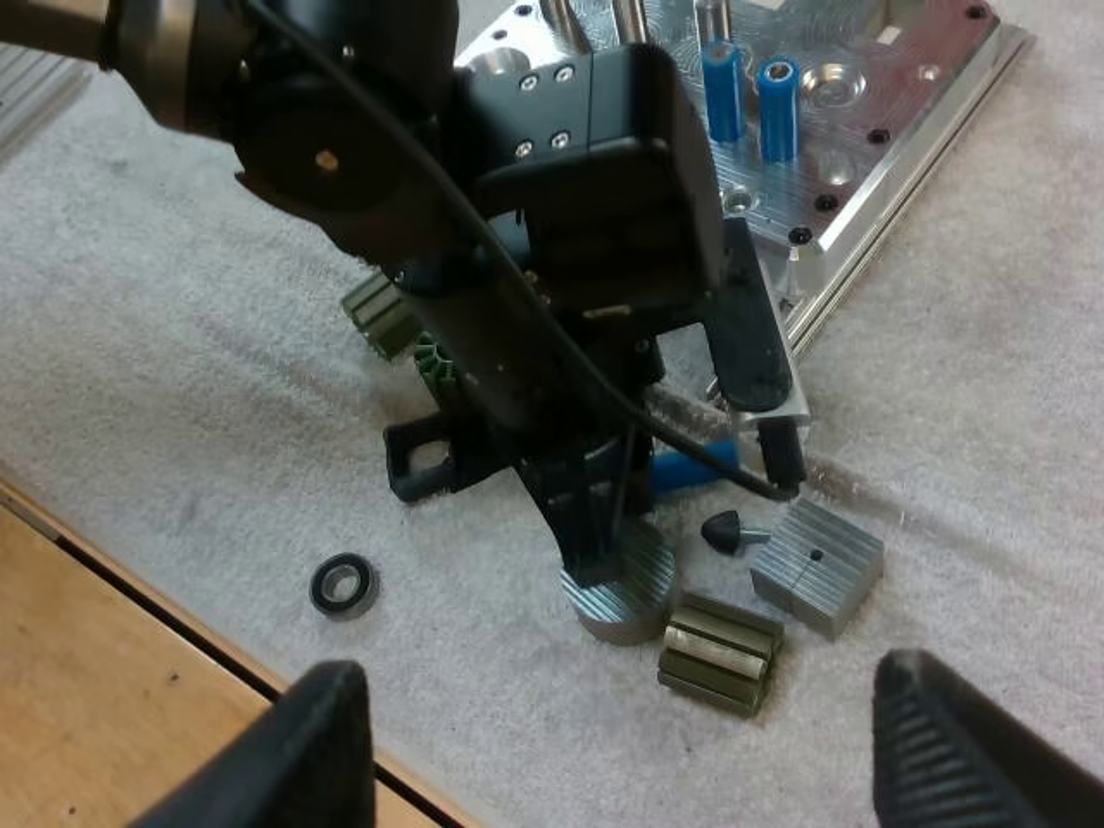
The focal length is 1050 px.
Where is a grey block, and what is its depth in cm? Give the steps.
Pixel: (818, 564)
Endpoints: (768, 536), (866, 597)
Size in pixels = sqrt((866 - 768)^2 + (597 - 536)^2) = 115 px
Physical size ≈ 4.6 cm
Distance = focal length * physical size / size in pixels = 1050 * 4.6 / 115 = 42.0 cm
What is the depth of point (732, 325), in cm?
37.8
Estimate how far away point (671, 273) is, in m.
0.299
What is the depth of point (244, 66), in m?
0.251
